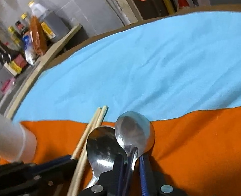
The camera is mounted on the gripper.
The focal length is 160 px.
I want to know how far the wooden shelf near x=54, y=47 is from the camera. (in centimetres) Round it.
It's roughly 61 cm from the lens.

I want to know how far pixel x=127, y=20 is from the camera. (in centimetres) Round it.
It's roughly 61 cm from the lens.

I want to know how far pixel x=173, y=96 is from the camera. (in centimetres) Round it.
It's roughly 13 cm from the lens.

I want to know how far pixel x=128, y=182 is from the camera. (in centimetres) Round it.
It's roughly 9 cm from the lens.

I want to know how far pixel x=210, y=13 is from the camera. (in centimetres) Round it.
It's roughly 16 cm from the lens.

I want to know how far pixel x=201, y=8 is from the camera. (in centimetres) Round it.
It's roughly 17 cm from the lens.

